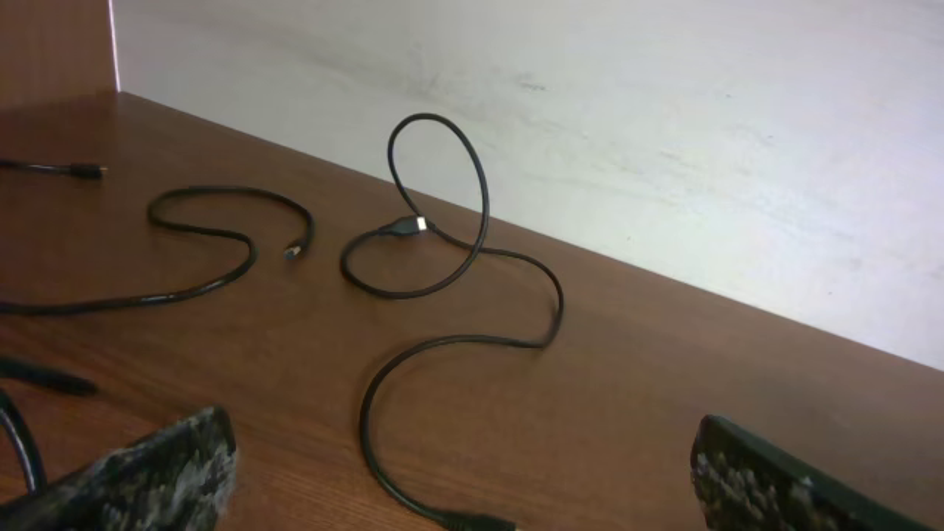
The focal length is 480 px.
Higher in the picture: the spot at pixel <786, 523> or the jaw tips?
the jaw tips
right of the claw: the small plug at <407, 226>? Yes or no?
no
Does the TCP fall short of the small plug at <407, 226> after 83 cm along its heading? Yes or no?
no
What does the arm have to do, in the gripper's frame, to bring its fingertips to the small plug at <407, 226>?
left by 7.2 cm, down by 11.8 cm and forward by 41.6 cm
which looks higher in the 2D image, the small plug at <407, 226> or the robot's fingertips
the small plug at <407, 226>
